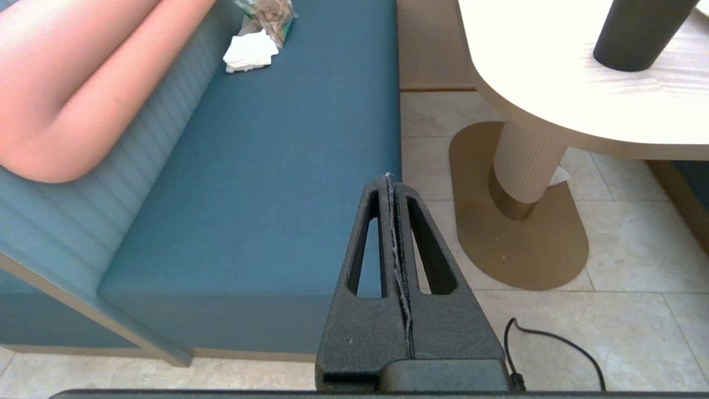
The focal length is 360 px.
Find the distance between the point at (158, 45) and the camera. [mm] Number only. 731
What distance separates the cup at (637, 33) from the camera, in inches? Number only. 14.7
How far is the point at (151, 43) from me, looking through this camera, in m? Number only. 0.715
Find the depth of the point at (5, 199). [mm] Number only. 464
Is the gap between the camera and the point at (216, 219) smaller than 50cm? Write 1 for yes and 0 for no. 0
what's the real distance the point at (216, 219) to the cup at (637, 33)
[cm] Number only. 66.6
